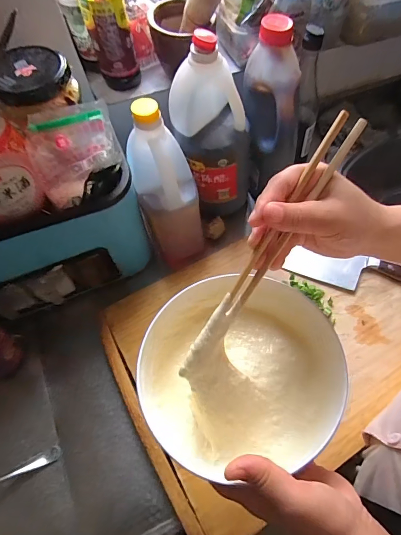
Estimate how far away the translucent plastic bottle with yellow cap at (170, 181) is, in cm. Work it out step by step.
Endpoints: (135, 99), (189, 260)
True size ≈ 25.4 cm
Size in the image = sqrt((189 - 135)^2 + (260 - 99)^2) = 170 px
Focal length ≈ 350 px
Distance = focal length * true size / size in the image = 350 * 25.4 / 170 = 52.3 cm
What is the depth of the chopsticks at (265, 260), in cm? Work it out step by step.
Endpoints: (359, 119), (191, 383)
True size ≈ 24.3 cm
Size in the image = sqrt((359 - 191)^2 + (383 - 119)^2) = 313 px
Distance = focal length * true size / size in the image = 350 * 24.3 / 313 = 27.2 cm
